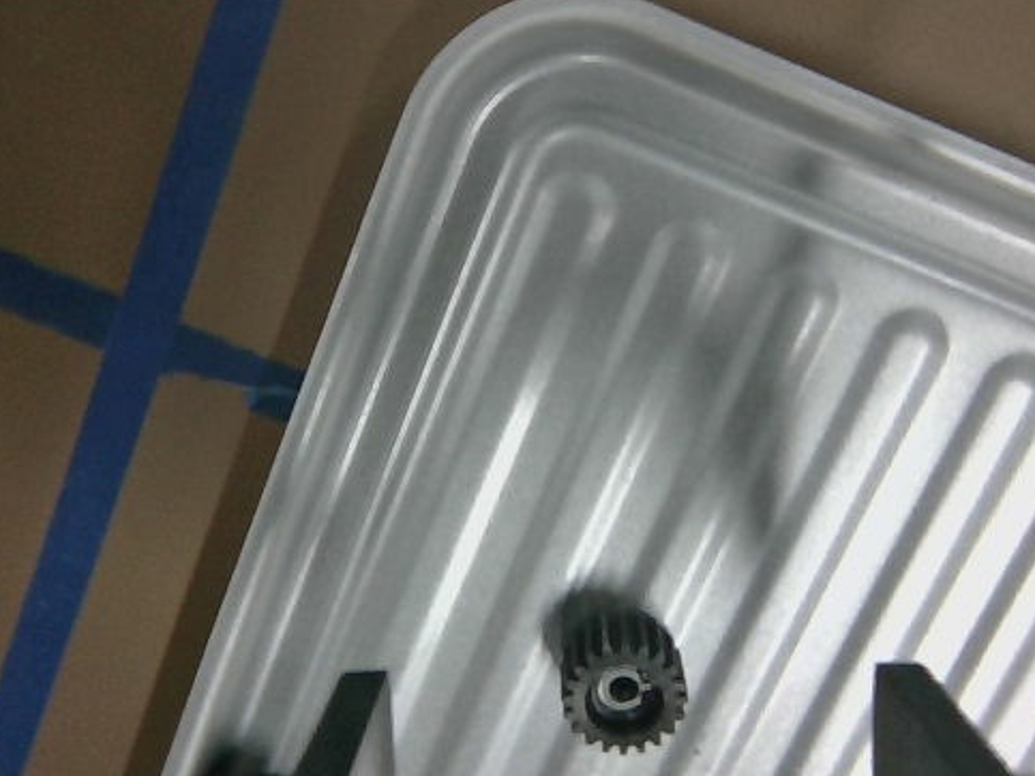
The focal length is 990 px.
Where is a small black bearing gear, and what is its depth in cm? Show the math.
Pixel: (624, 691)
Opposite edges: (624, 612), (624, 753)
Apparent span = 753 - 612 = 141 px
Actual span ≈ 2.3 cm
Distance = focal length * actual span / apparent span = 990 * 2.3 / 141 = 16.1 cm
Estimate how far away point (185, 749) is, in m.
0.169
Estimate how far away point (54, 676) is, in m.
0.182
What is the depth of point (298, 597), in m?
0.176
